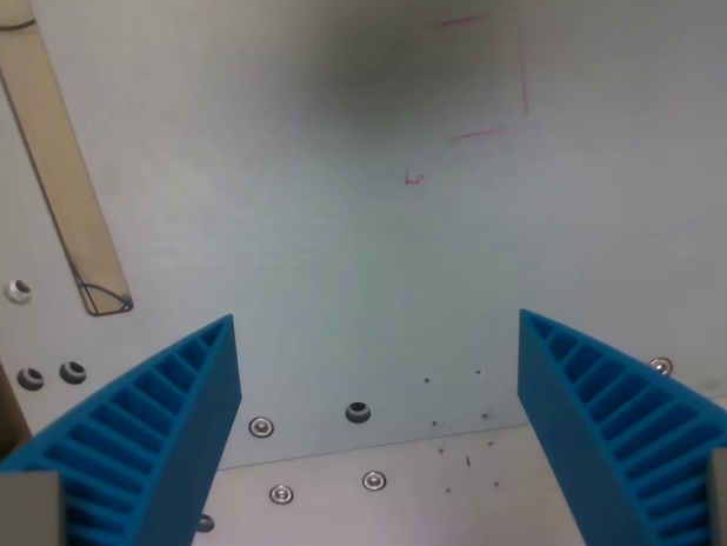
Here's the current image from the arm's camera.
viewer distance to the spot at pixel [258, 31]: 0.41m
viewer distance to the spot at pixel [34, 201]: 0.45m
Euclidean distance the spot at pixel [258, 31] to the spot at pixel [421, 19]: 0.09m
